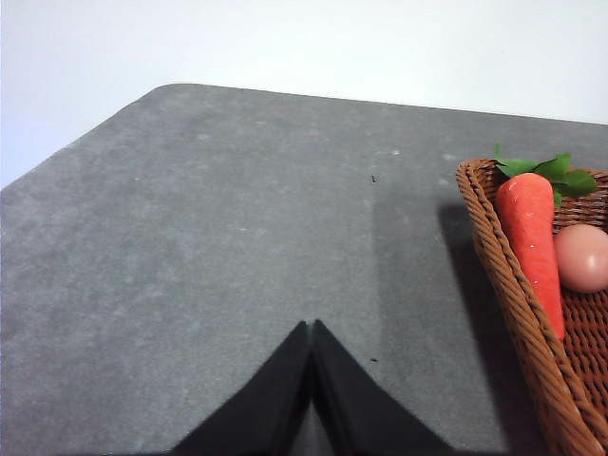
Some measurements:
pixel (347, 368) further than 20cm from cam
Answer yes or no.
no
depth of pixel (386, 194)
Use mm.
~453mm
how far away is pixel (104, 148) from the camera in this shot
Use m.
~0.495m
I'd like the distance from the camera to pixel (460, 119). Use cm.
~67.5cm
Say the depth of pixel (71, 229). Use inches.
~14.2in
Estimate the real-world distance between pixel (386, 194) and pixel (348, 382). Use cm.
~37.8cm
